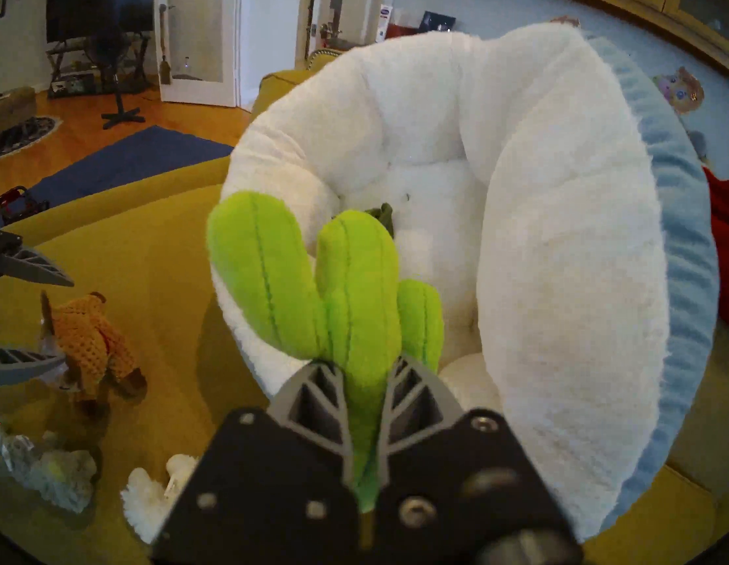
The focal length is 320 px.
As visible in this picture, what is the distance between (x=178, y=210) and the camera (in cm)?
57.2

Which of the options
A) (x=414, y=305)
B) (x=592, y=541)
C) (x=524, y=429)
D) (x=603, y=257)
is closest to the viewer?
(x=414, y=305)

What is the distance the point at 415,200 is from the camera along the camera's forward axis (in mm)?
442

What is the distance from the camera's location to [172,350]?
368 millimetres

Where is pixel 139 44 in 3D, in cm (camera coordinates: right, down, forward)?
(-247.7, -258.4, 281.4)

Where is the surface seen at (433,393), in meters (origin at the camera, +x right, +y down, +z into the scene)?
(0.019, 0.031, 0.088)

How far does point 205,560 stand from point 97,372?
310 mm

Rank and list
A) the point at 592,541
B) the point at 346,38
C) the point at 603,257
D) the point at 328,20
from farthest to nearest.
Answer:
the point at 346,38 → the point at 328,20 → the point at 592,541 → the point at 603,257

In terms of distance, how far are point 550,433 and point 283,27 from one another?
3.81 meters

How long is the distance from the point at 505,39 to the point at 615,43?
163.6cm

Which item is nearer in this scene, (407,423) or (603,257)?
(407,423)

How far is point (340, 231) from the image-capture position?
0.10 meters

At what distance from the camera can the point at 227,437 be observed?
0.225 feet

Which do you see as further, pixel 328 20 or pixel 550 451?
pixel 328 20

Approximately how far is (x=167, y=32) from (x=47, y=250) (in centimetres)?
338.1

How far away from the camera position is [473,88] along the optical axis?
1.047 feet

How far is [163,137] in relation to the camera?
2.20 metres

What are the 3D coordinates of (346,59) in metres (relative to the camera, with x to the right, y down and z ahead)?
(-0.021, -0.265, 0.350)

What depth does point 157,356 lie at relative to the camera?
35.8 cm

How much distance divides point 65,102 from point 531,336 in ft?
15.05

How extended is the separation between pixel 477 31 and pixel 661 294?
6.491 feet

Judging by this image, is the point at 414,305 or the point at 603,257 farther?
the point at 603,257

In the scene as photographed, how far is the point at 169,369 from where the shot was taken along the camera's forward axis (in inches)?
13.82
